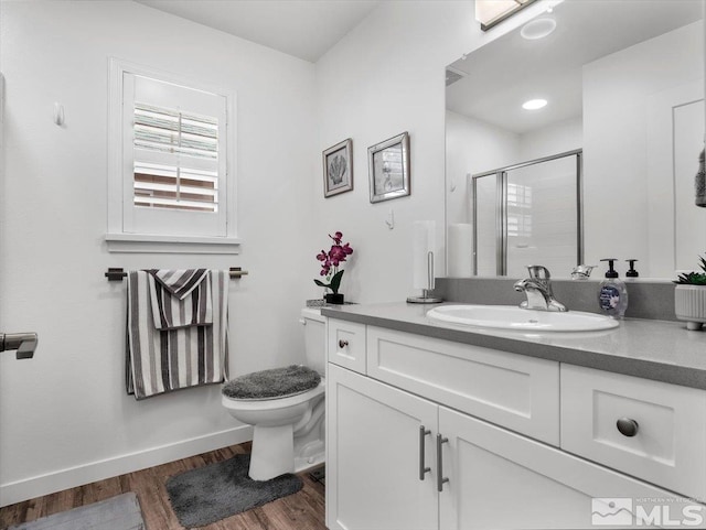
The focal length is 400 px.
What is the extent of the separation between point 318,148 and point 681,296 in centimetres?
219

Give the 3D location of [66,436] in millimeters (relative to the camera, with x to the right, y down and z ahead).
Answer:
(-1366, 821, 1898)

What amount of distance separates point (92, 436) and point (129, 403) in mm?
207

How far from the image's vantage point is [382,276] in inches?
82.5

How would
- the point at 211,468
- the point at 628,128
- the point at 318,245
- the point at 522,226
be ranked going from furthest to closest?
1. the point at 318,245
2. the point at 211,468
3. the point at 522,226
4. the point at 628,128

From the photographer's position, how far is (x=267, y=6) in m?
2.12

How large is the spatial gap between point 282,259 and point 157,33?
1.42 m

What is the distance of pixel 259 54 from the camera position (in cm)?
248

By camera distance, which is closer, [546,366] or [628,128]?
[546,366]

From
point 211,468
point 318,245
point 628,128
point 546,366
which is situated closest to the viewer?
point 546,366

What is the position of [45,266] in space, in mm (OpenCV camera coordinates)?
(-1434, 5, 1857)

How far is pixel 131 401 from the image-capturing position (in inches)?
81.3

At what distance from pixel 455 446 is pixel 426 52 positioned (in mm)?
1662

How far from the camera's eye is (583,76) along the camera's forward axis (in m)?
1.30

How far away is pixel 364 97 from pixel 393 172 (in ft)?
1.76

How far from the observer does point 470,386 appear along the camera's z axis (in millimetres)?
961

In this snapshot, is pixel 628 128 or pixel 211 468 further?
pixel 211 468

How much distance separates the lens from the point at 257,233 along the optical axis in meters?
2.46

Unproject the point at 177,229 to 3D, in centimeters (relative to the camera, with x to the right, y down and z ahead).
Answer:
(-97, -19, 218)

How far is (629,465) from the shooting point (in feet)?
2.23

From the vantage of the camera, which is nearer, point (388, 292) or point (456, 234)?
point (456, 234)

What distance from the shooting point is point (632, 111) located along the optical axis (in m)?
1.17

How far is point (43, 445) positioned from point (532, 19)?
2.73 metres
